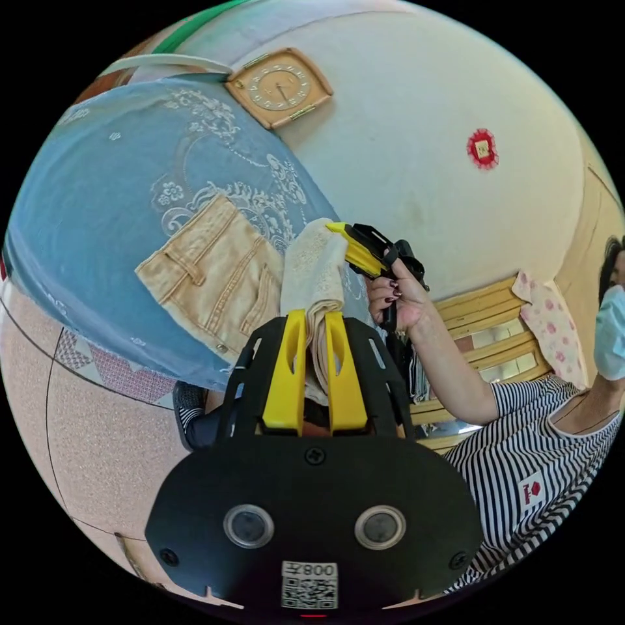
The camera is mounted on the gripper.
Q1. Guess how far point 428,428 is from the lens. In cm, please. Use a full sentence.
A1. Relative to the camera, point 428,428 sits at a depth of 148.3 cm.

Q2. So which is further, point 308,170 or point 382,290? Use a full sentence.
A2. Of point 308,170 and point 382,290, the one sitting further away is point 308,170.

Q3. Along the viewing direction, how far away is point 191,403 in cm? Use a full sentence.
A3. In camera coordinates, point 191,403 has a depth of 57.1 cm.

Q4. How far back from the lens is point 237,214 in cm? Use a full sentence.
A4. Seen from the camera, point 237,214 lies at a depth of 29.5 cm.

